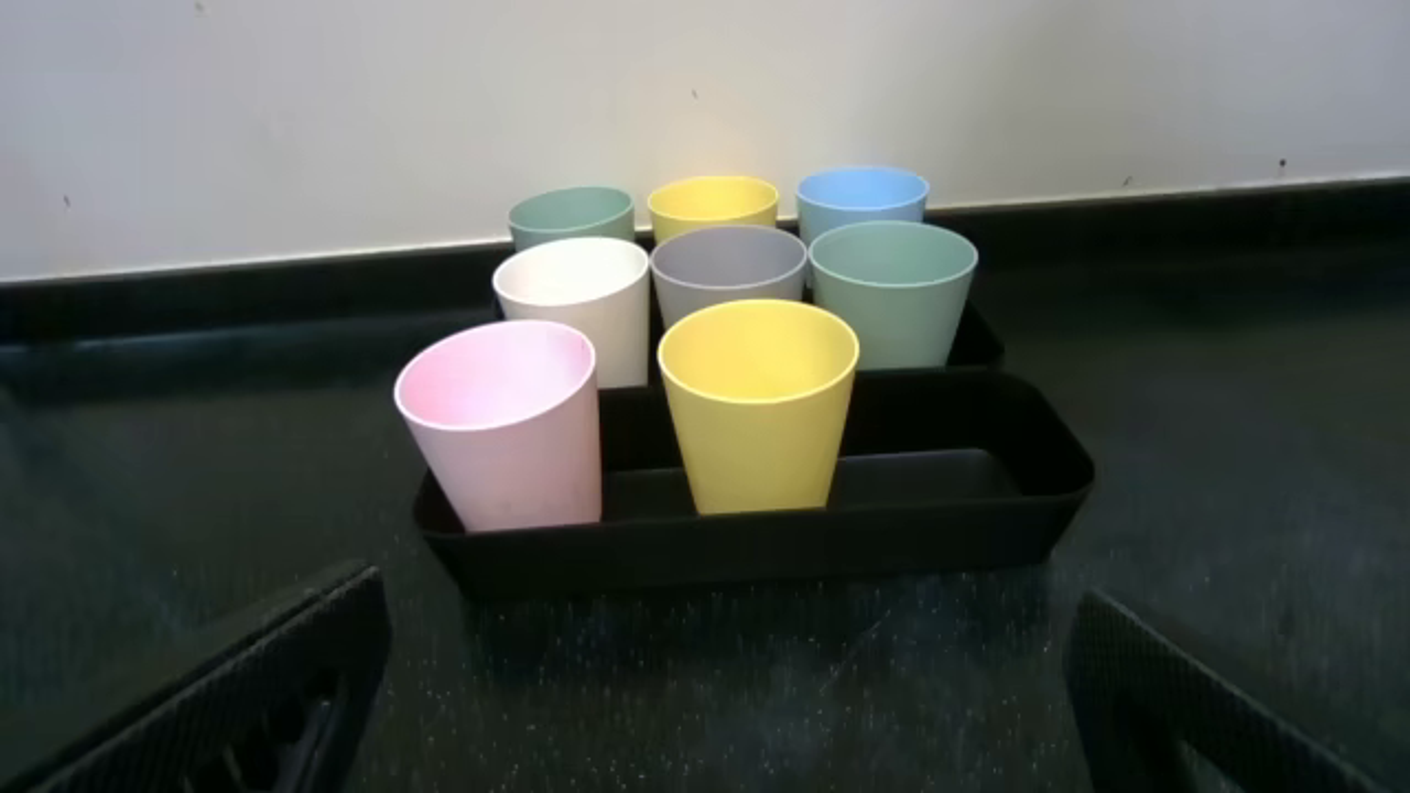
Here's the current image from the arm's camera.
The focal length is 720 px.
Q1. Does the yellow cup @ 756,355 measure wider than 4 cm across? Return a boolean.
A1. True

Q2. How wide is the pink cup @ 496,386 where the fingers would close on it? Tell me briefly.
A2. Around 7.1 cm across.

